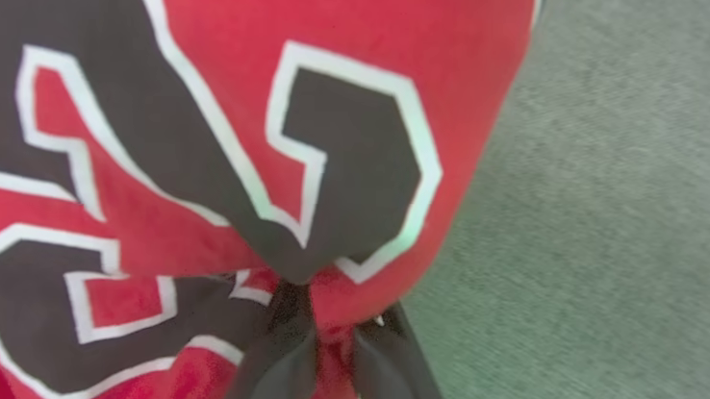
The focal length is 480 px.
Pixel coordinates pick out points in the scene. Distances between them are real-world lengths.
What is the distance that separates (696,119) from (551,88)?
0.149 ft

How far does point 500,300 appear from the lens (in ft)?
0.464

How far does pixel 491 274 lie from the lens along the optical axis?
0.141 m

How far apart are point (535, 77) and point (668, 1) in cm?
5.1

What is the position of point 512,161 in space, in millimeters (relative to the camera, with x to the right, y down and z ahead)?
(46, -11, 142)

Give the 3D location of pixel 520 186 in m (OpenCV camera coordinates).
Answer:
(0.049, -0.004, 0.142)

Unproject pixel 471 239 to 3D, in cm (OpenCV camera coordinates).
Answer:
(3.4, 1.2, 14.1)

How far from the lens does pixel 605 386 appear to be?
0.468 ft

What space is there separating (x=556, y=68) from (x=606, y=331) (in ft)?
0.259

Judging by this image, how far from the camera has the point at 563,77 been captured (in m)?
0.145

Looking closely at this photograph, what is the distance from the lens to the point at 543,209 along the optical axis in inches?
5.61

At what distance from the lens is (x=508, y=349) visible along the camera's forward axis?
0.465 feet

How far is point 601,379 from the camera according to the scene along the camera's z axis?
0.143 meters

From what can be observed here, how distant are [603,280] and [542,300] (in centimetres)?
1.9

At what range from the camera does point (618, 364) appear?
0.143 meters

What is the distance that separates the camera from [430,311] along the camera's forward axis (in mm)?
141

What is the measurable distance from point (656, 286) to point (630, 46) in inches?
2.87
